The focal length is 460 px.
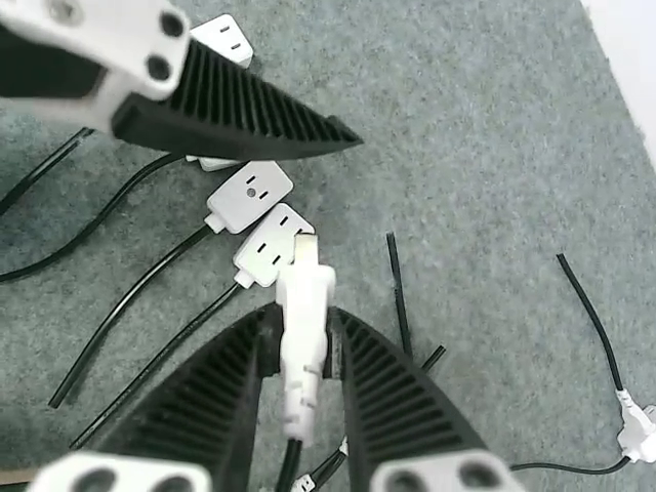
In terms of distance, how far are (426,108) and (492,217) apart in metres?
0.099

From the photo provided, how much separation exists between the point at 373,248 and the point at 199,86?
219 mm

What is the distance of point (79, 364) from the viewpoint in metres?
0.259

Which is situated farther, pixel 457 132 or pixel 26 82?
pixel 457 132

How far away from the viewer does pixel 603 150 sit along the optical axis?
1.337ft

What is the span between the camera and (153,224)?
0.283m

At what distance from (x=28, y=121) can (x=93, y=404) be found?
167 millimetres

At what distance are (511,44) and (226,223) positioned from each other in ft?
0.911

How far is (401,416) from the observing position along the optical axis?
0.299ft

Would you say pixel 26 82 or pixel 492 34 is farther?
pixel 492 34

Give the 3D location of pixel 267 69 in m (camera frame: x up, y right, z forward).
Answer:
(0.119, -0.047, 0.311)

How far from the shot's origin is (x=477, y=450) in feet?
0.267

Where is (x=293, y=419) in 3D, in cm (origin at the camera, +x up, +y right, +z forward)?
(-4.4, -1.1, 11.8)

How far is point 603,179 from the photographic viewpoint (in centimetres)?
40.5

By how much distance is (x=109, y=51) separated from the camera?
0.326ft

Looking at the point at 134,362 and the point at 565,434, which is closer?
the point at 134,362

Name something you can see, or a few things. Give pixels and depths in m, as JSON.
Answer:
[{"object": "white plug", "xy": [304, 282], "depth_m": 0.139}, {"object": "limp black lead", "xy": [133, 290], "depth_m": 0.272}]

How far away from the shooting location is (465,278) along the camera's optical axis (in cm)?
35.1
